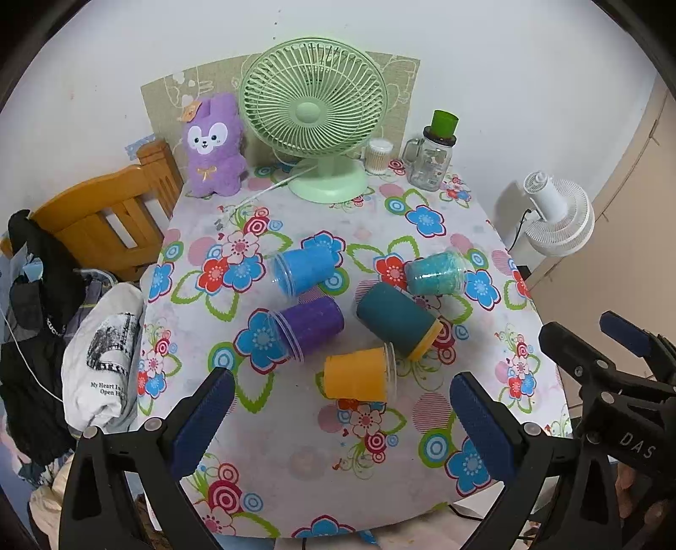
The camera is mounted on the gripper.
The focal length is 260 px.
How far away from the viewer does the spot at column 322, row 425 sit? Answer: 11.8 in
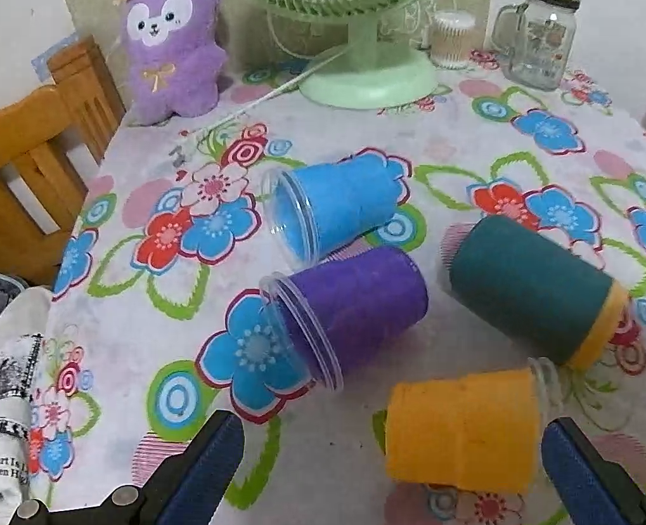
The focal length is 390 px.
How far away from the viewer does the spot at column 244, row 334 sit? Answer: 10.3 in
